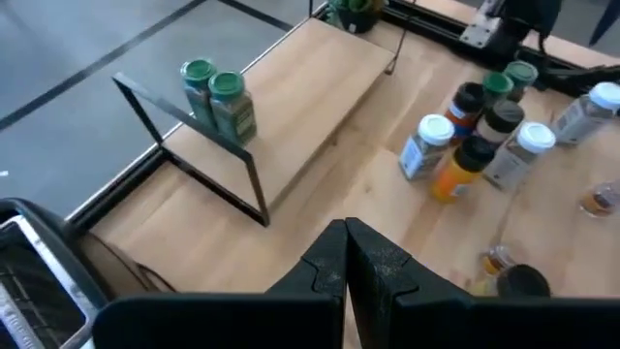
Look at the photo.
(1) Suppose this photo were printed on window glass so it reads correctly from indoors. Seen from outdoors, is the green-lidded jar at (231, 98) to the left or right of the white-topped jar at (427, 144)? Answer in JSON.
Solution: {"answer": "right"}
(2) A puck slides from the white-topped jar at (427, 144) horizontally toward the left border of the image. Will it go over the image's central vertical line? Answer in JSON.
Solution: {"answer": "yes"}
